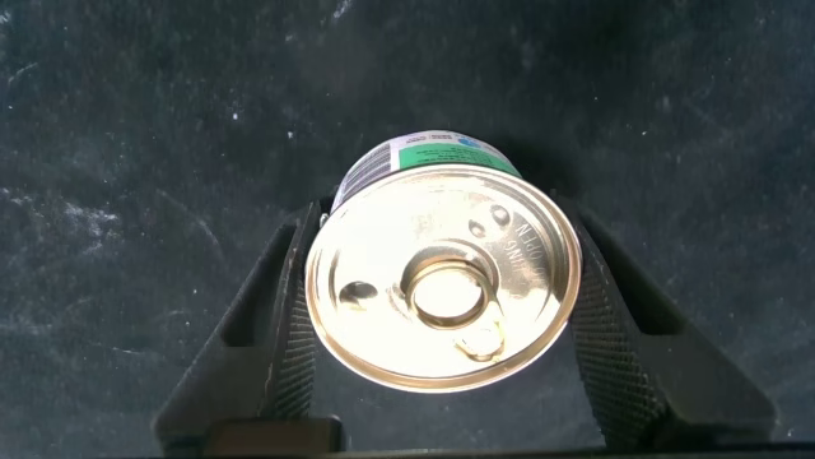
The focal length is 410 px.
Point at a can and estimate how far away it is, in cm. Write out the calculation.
Pixel: (442, 263)
Opposite edges: (330, 215), (564, 325)
Size in the image = √((564 − 330)² + (325 − 215)²) = 259 px
True size ≈ 6.2 cm
Depth = focal length × true size ÷ size in the image = 410 × 6.2 ÷ 259 = 9.8 cm
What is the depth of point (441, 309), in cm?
9.7
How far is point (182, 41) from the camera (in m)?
0.099
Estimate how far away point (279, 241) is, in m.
0.103
